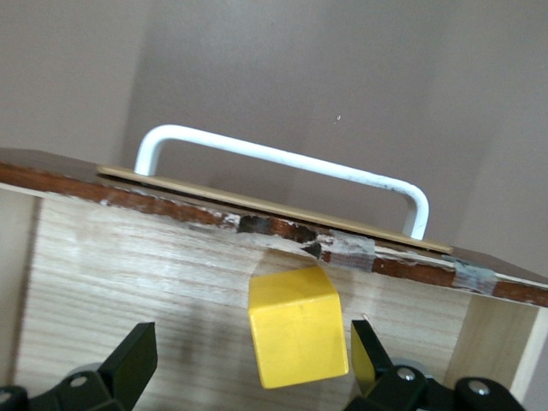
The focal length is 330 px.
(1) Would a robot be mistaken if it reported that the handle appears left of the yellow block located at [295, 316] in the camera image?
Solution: no
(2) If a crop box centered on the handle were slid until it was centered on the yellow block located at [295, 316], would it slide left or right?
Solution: right
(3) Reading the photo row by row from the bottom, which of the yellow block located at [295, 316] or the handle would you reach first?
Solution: the yellow block
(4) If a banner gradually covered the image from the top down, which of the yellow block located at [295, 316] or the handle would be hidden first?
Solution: the handle
